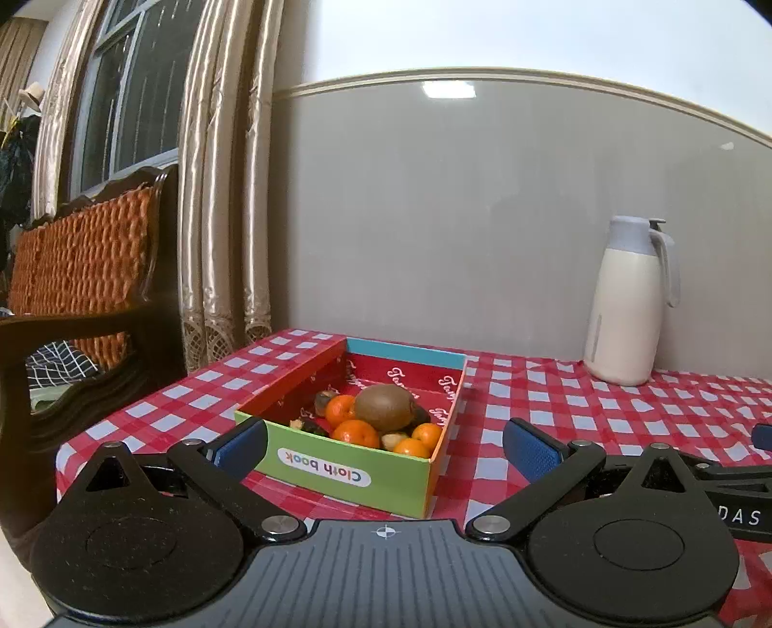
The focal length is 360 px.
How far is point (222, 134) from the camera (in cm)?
59.0
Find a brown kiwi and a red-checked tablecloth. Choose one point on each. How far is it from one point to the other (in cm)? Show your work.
Brown kiwi: at (385, 407), depth ≈ 31.3 cm
Red-checked tablecloth: at (603, 415), depth ≈ 39.4 cm
Difference across the image ≈ 28.5 cm
Depth difference = 39.4 − 31.3 = 8.1 cm
Total distance = √(difference across the image² + depth difference²) = √(28.5² + 8.1²) = 29.6 cm
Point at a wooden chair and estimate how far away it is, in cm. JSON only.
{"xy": [82, 290], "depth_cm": 78.2}
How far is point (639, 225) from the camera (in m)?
0.426
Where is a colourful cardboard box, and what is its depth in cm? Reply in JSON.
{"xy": [367, 476], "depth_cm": 24.3}
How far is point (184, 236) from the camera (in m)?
0.647
